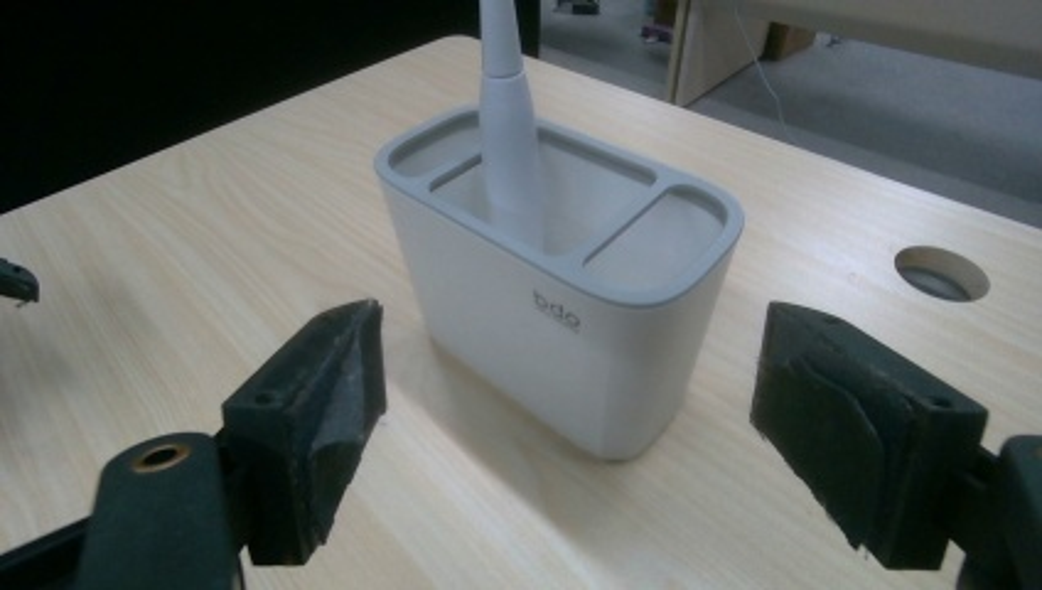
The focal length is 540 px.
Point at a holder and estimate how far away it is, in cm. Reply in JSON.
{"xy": [578, 283], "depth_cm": 17.1}
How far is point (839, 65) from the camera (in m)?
2.024
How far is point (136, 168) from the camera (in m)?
0.445
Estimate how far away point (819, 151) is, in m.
1.638
